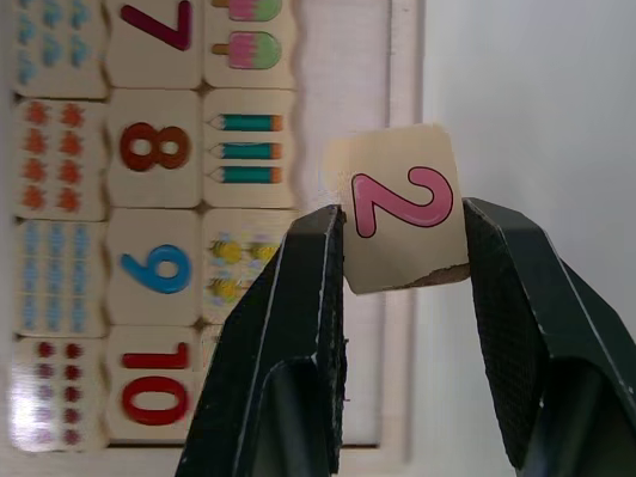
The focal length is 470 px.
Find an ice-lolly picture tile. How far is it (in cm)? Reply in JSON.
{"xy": [60, 37], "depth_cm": 13.7}
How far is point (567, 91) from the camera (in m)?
0.144
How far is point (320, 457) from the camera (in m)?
0.068
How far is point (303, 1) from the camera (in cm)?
13.8
